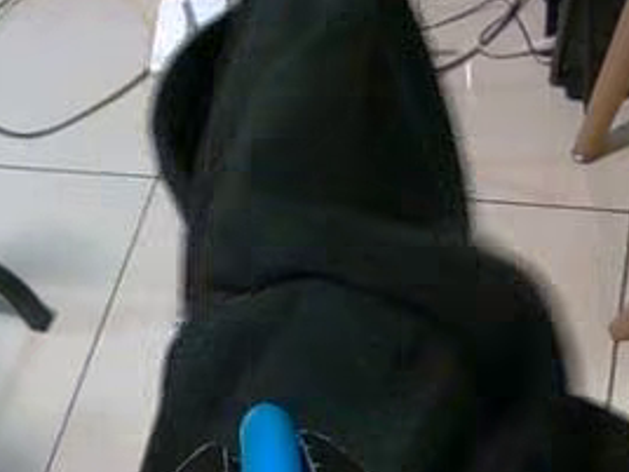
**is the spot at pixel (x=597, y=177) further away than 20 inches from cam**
Yes

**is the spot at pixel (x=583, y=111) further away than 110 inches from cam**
No

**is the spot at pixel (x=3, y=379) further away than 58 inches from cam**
No

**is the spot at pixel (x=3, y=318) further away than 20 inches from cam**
Yes

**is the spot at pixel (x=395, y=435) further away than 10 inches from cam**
No

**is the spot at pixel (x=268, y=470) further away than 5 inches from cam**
No

